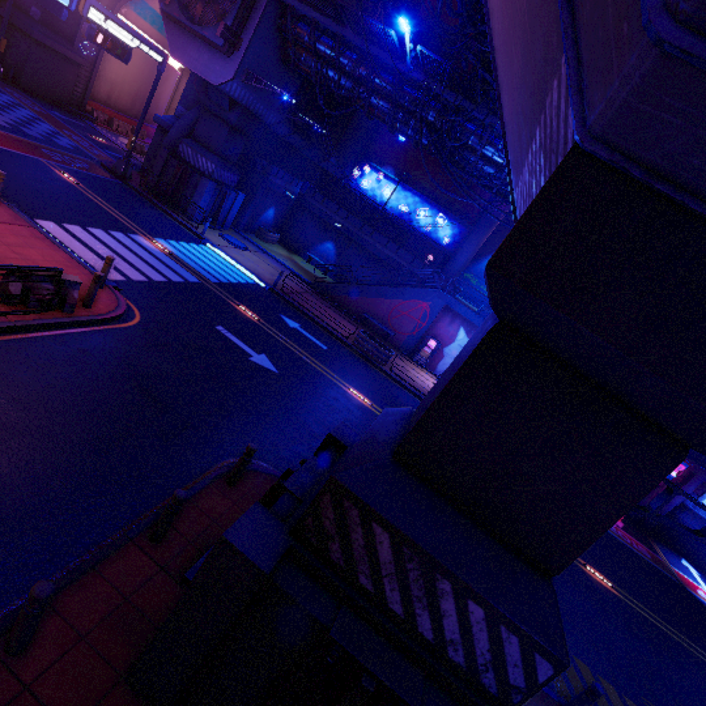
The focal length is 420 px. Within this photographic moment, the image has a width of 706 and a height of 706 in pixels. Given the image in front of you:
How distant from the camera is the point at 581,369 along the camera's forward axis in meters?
4.00

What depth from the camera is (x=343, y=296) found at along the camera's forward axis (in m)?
28.9

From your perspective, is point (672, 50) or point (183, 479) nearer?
point (672, 50)

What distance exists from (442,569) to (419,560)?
9.7 inches

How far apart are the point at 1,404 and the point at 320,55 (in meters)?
22.2

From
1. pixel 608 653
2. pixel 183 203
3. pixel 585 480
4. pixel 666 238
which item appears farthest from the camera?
pixel 183 203

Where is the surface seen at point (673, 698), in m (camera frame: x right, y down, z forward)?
(9.06, 9.81, 11.82)

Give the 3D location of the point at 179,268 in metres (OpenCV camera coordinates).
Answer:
(-7.68, -3.69, 18.39)

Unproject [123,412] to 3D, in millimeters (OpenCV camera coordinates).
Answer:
(-5065, 1326, 9038)

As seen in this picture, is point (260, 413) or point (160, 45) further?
point (160, 45)

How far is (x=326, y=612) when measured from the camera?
14.2ft

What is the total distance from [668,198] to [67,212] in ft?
64.7

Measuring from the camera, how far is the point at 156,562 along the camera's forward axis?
6408 mm

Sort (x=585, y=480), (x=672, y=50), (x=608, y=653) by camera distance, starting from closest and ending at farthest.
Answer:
(x=672, y=50), (x=585, y=480), (x=608, y=653)

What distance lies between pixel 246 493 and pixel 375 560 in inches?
200

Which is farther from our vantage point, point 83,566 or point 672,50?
point 83,566

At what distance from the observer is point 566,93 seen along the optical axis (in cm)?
360

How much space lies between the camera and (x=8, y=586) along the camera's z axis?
523 centimetres

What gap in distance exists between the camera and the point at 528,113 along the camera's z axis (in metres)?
5.53

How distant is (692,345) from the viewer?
3396mm

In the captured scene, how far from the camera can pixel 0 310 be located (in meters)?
9.26

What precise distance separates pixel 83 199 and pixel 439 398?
20.9 m

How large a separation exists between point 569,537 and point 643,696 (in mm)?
11341
